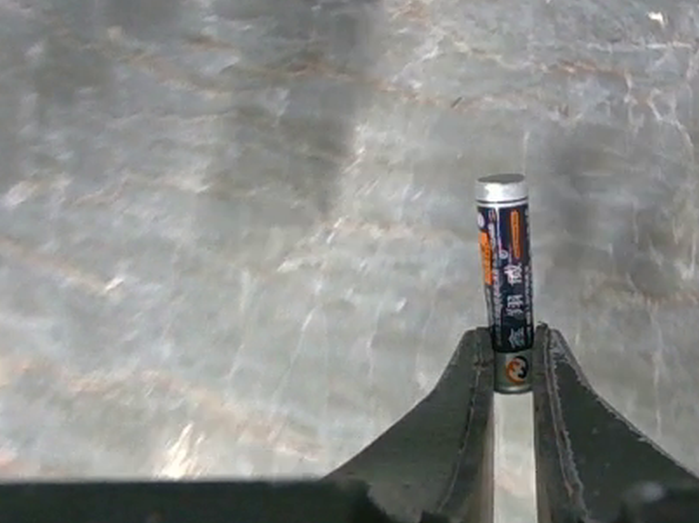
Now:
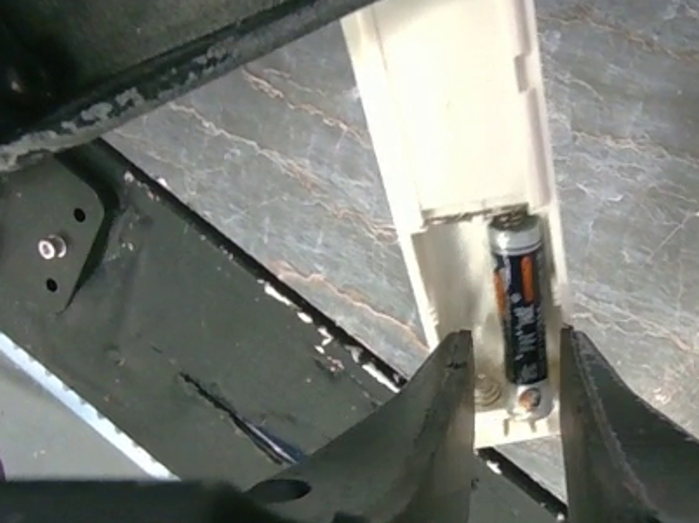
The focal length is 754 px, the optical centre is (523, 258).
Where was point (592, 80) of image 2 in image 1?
[339, 151]
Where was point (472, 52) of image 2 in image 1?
moved
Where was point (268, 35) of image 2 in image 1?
moved
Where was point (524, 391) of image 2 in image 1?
moved
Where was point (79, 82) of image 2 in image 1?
moved
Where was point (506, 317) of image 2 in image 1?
moved
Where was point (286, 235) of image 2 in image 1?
out of view
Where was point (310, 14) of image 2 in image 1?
moved
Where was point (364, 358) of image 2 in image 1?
out of view
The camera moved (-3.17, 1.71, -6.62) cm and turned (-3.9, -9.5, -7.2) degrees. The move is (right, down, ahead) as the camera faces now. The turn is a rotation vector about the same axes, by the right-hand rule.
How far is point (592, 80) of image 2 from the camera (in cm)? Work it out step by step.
Match in image 1: (339, 151)
Lens distortion: small
With the camera's turn undone = (339, 151) rotated by (3.9, 9.5, 7.2) degrees = (483, 87)
Disparity in x = 483 - 592 = -109 px
Pixels from centre = 483 - 523 = -40 px
Depth = (focal length × move right - pixels from centre × move ahead) / disparity = (754 × (-3.17) - (-40) × (-6.62)) / (-109) = (-2390.18 - 264.8) / (-109) = -2654.98 / (-109) = 24.4 cm
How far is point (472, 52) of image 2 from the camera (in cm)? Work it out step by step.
Match in image 1: it moved, so can't triangulate
Estimated depth ≈ 11.4 cm
